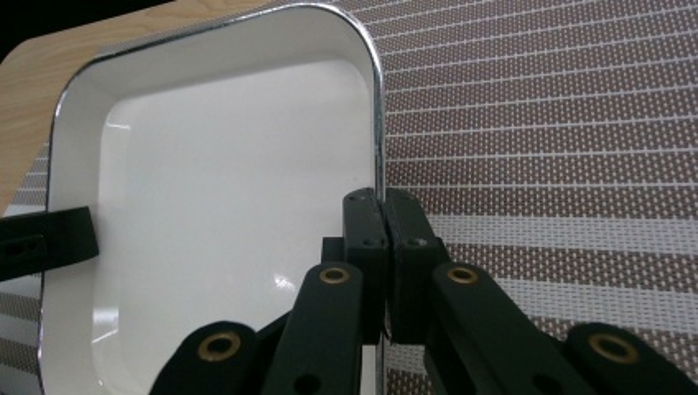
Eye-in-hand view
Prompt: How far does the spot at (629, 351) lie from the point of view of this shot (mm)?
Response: Close to 54 millimeters.

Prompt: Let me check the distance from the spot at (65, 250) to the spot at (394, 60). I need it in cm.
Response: Close to 16.3 centimeters.

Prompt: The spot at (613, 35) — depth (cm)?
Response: Its depth is about 13.8 centimeters.

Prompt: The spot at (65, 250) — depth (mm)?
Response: It's roughly 135 millimeters from the lens.

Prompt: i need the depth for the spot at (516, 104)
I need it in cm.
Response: Its depth is about 14.2 centimeters.

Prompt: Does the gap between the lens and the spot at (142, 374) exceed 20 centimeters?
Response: no

